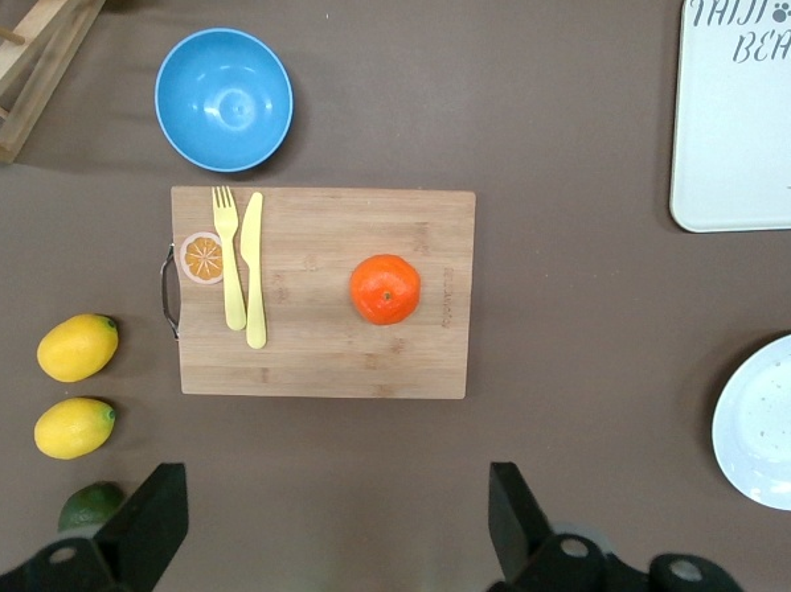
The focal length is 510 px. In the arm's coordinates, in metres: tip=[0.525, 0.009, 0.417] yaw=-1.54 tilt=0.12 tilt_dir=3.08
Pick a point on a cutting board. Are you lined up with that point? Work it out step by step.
Cutting board: at (322, 350)
Where the gripper would land: (365, 265)
Gap right in the image: about -0.053 m
Gap up in the image: about -0.104 m
Image right, in the arm's axes = (cos(yaw), sin(yaw)) = (cos(-1.54), sin(-1.54)) = (0.031, -1.000)
Image up, in the arm's axes = (-sin(yaw), cos(yaw)) = (1.000, 0.031)
Move = gap right * image right + gap up * image up = -0.053 * (0.031, -1.000) + (-0.104) * (1.000, 0.031) = (-0.106, 0.050) m
Goal = tip + move = (0.525, 0.009) + (-0.106, 0.050) = (0.419, 0.059) m
Length of the move = sqrt((-0.106)^2 + 0.050^2) = 0.117 m
Lined up (within 0.02 m)? 0.117 >= 0.02, so no
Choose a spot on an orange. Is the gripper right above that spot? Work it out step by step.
Orange: at (384, 282)
Where the gripper would land: (365, 265)
Gap right in the image: about 0.018 m
Gap up in the image: about -0.014 m
Image right, in the arm's axes = (cos(yaw), sin(yaw)) = (cos(-1.54), sin(-1.54)) = (0.031, -1.000)
Image up, in the arm's axes = (-sin(yaw), cos(yaw)) = (1.000, 0.031)
Move = gap right * image right + gap up * image up = 0.018 * (0.031, -1.000) + (-0.014) * (1.000, 0.031) = (-0.013, -0.018) m
Goal = tip + move = (0.525, 0.009) + (-0.013, -0.018) = (0.512, -0.009) m
Length of the move = sqrt((-0.013)^2 + (-0.018)^2) = 0.022 m
Lined up (within 0.02 m)? 0.022 >= 0.02, so no
